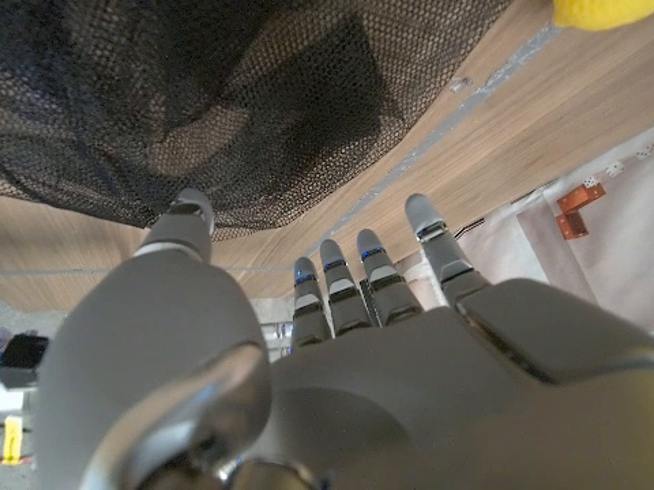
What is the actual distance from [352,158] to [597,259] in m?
0.372

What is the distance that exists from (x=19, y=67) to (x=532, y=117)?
0.403 meters

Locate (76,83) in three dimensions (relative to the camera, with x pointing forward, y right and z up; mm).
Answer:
(166, -150, 89)

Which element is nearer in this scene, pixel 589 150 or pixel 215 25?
pixel 215 25

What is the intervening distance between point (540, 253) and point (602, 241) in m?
0.070

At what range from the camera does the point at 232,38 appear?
0.572 ft

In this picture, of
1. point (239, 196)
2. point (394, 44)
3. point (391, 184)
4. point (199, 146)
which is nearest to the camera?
point (394, 44)

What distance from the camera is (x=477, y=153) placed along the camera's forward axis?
0.361 metres

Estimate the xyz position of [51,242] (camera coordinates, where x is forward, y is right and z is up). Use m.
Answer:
(0.322, -0.329, 0.003)

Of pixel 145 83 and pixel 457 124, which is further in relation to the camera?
pixel 457 124

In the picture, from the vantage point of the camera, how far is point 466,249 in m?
0.587

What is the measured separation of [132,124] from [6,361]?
172 millimetres

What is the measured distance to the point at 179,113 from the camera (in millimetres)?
206

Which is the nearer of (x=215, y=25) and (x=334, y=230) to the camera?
(x=215, y=25)

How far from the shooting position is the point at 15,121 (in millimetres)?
174

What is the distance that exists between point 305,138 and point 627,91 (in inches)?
11.98

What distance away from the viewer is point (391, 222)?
487 mm

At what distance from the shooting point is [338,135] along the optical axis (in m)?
0.249

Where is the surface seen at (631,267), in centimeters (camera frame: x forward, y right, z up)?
(40.7, 35.3, -2.5)

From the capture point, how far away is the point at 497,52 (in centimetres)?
24.1

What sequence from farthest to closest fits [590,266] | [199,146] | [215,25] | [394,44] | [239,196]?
1. [590,266]
2. [239,196]
3. [199,146]
4. [394,44]
5. [215,25]

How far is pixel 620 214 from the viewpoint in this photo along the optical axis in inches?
16.34

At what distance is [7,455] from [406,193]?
44.4 centimetres
